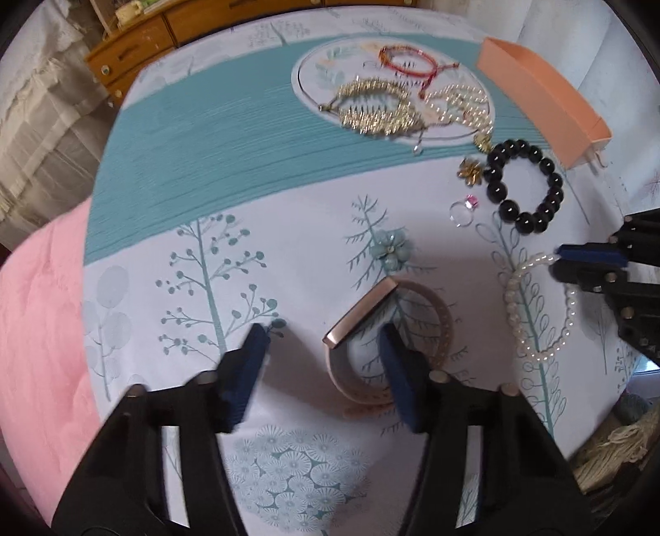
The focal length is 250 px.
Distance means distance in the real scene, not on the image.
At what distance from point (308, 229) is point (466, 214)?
103 millimetres

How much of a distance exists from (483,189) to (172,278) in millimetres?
222

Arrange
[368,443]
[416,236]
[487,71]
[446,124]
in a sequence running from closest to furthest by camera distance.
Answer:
[368,443], [416,236], [446,124], [487,71]

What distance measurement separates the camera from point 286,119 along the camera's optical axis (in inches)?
7.02

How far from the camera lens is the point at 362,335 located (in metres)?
0.128

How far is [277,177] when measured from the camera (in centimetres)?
16.0

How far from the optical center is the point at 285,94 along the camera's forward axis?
0.189m

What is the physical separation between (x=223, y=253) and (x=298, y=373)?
83 millimetres

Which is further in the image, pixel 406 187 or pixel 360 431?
pixel 406 187

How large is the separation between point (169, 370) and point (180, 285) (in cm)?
5.5

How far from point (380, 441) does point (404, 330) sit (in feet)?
0.213

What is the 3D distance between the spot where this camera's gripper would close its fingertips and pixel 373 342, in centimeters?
2.8

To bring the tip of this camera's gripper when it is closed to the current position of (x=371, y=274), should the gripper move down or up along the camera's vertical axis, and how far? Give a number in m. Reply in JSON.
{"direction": "up", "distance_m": 0.027}

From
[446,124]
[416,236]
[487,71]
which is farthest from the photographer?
[487,71]

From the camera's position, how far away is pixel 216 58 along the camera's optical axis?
232 millimetres

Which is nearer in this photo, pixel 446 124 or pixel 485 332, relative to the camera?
pixel 485 332

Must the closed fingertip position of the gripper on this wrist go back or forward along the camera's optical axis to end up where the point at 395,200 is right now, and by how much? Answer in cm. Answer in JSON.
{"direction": "forward", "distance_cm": 2.0}

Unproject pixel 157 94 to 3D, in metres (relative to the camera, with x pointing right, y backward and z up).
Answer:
(-0.213, -0.220, 0.212)

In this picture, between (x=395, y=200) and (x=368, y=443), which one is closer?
(x=368, y=443)

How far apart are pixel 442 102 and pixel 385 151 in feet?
0.309

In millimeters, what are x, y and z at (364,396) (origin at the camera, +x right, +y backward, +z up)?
(20, -113, -68)

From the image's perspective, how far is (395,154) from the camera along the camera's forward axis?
0.161m

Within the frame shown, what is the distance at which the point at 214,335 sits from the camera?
0.433ft

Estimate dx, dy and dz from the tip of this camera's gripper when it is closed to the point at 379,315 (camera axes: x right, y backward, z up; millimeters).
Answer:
(30, 0, 5)

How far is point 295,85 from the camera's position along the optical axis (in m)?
0.193

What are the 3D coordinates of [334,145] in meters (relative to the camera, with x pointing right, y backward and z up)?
(0.008, -0.166, 0.081)

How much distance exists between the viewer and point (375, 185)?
154mm
